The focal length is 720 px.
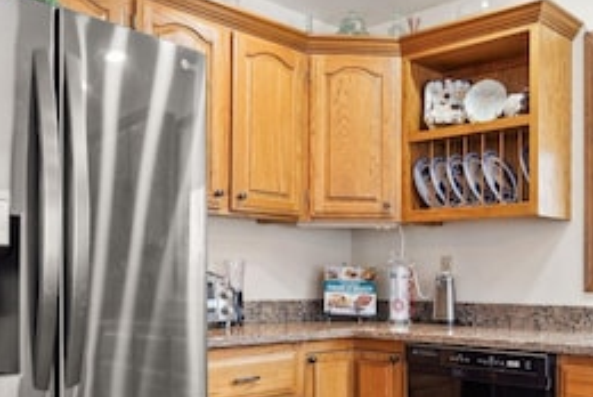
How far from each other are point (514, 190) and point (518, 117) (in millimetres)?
305

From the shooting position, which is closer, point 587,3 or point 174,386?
point 174,386

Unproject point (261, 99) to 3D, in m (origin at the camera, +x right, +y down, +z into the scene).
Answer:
(-0.13, -0.40, 3.16)

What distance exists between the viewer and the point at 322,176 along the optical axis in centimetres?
326

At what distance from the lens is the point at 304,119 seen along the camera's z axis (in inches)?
130

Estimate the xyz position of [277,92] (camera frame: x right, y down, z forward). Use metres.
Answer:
(-0.07, -0.44, 3.22)

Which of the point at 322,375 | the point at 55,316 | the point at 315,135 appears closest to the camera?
the point at 55,316

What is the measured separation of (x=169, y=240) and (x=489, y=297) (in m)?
1.65

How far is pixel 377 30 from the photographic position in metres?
3.88

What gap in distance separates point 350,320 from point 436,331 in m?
0.71

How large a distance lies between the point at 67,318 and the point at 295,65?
5.87ft

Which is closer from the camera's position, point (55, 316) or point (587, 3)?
point (55, 316)

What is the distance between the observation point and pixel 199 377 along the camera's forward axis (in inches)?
83.9

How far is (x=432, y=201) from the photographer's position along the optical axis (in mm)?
3203

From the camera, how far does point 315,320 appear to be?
3.57 meters

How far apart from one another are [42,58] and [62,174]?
28 cm

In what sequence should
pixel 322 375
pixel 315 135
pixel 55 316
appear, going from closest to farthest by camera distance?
pixel 55 316, pixel 322 375, pixel 315 135

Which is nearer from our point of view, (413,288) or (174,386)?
(174,386)

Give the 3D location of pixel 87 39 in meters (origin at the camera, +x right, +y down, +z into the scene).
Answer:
(-0.52, -0.39, 2.01)

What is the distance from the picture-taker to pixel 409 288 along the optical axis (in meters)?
3.32

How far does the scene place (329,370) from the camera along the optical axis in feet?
9.26

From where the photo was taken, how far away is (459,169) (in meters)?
3.18

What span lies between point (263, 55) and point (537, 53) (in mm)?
1127
